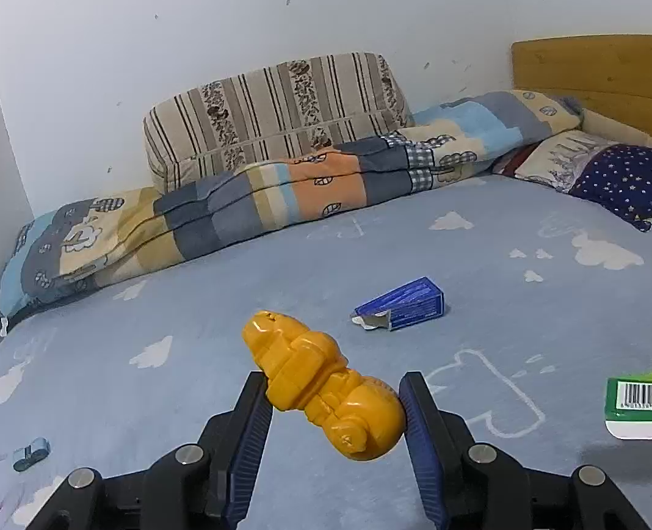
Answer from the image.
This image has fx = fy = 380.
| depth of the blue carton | 0.424 m. |
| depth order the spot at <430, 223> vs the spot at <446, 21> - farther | The spot at <446, 21>. |
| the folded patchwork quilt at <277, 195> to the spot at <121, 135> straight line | 0.644 m. |
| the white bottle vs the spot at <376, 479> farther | Not visible. |
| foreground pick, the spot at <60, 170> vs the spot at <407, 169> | The spot at <407, 169>. |
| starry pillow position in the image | <637, 177> |
